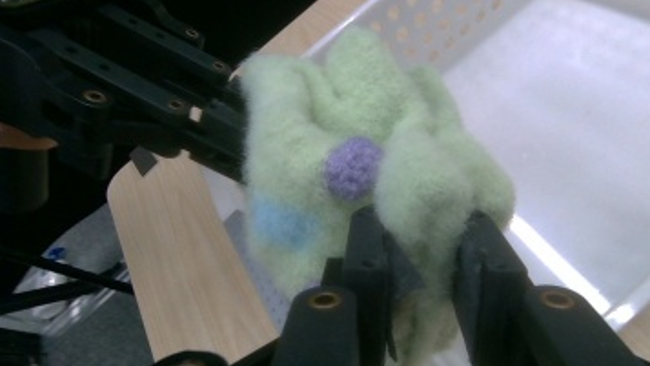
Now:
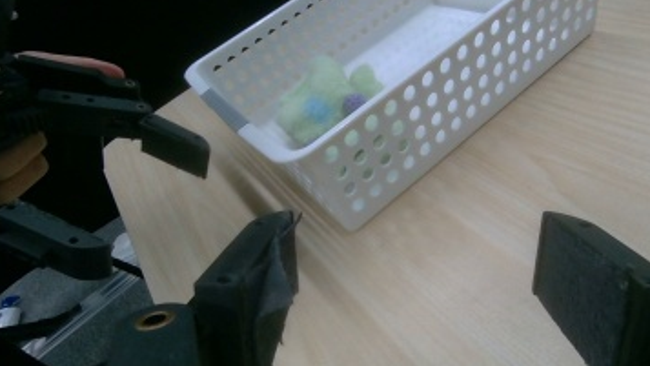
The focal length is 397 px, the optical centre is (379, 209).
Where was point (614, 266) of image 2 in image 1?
on the gripper
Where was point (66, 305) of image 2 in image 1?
[109, 260]
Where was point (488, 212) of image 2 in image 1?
out of view
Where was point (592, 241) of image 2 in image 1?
on the gripper
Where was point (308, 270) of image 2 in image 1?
out of view
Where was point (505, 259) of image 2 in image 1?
out of view
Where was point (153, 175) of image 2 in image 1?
[171, 244]
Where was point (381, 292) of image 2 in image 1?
out of view
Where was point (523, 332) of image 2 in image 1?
out of view
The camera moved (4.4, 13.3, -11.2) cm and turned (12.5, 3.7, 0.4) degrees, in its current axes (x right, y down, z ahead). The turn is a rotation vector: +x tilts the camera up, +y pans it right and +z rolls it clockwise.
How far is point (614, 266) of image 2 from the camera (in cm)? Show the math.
Same point in image 1: it moves with the camera, so can't triangulate
Estimated depth ≈ 7.1 cm
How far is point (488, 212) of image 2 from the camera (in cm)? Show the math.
Same point in image 1: out of view, so can't triangulate
Estimated depth ≈ 24.9 cm
